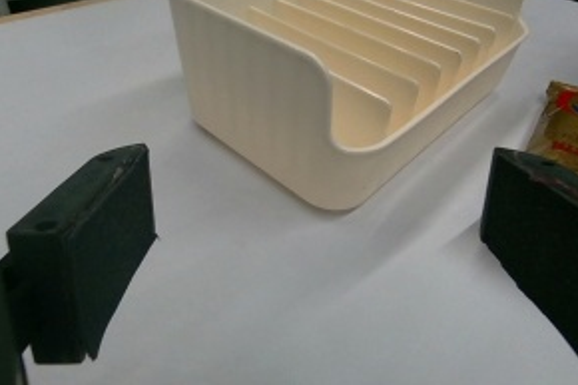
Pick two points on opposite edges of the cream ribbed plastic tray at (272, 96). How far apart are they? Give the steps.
Real size: about 24.0 cm
Opposite edges: (189, 104), (527, 31)
Size in the image = sqrt((527 - 189)^2 + (104 - 31)^2) = 346 px
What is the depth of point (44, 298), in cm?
6.1
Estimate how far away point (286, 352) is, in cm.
17.1
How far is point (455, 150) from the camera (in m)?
0.28
